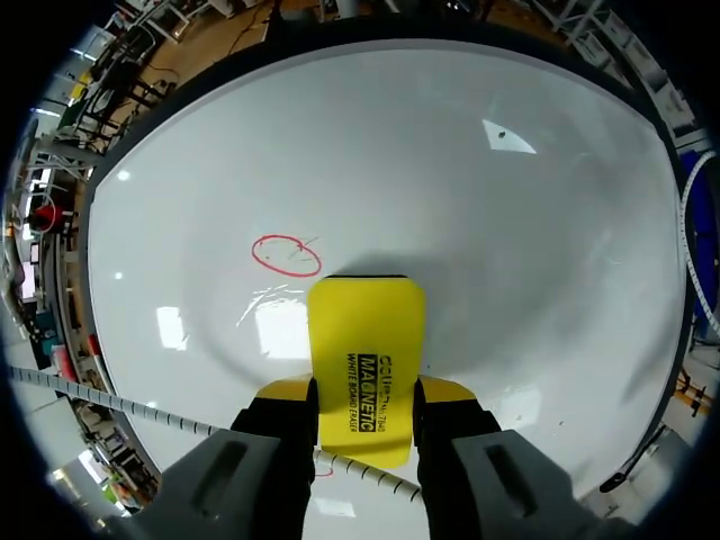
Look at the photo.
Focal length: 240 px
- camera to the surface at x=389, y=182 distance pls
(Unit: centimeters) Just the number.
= 12
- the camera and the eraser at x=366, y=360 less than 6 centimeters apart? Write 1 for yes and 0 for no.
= 0
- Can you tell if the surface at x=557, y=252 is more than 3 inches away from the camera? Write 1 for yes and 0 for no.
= 1
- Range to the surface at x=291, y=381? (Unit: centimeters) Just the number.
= 9
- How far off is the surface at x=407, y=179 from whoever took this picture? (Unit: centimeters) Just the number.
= 12
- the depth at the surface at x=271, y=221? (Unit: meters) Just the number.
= 0.13
